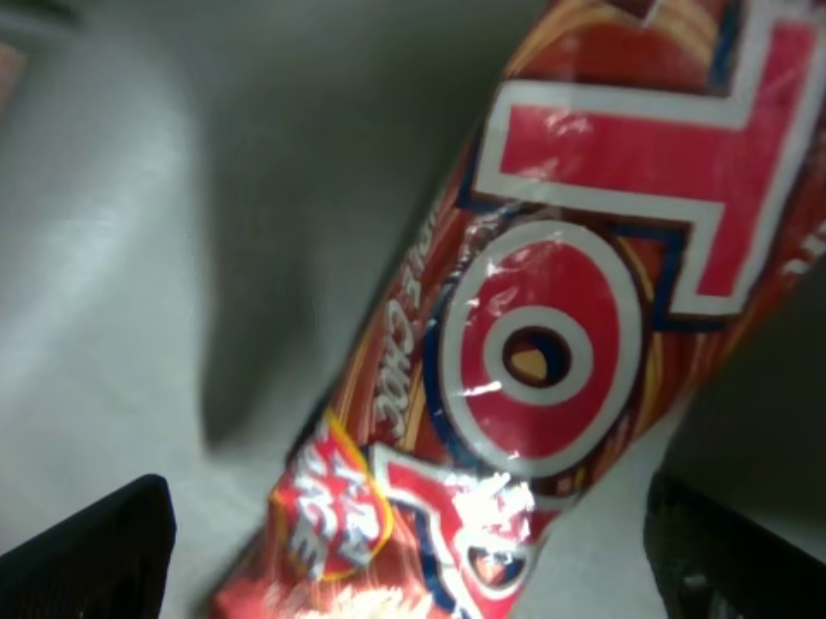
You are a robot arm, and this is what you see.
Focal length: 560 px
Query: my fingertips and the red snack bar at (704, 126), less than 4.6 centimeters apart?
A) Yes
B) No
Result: B)
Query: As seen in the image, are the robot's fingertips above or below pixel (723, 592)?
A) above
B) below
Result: A)
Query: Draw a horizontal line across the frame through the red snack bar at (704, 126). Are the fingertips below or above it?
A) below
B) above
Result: A)
